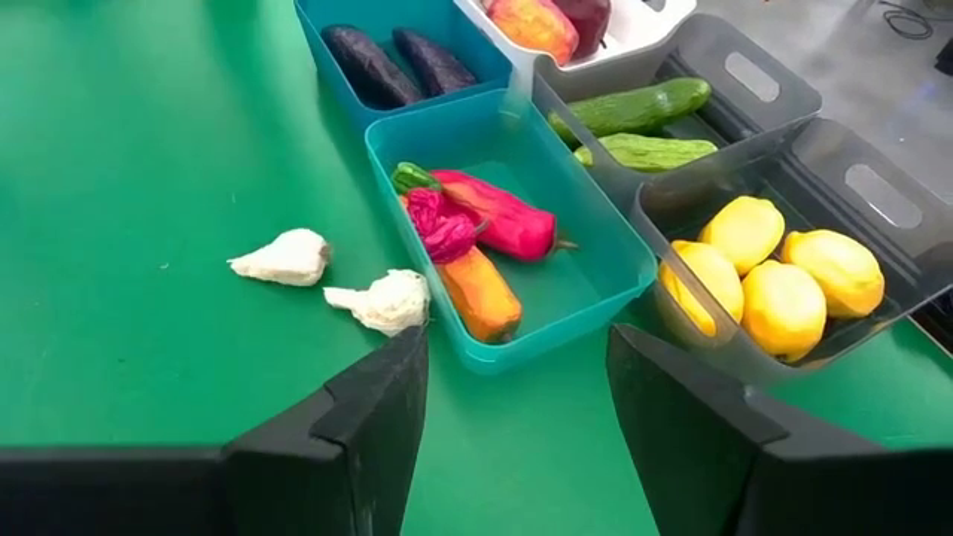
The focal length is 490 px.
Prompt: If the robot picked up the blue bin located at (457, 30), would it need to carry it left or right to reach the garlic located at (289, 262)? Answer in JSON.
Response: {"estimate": "left"}

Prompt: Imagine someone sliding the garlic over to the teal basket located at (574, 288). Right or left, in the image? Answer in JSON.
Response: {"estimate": "right"}

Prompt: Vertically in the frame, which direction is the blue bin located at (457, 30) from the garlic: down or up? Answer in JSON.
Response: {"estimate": "up"}

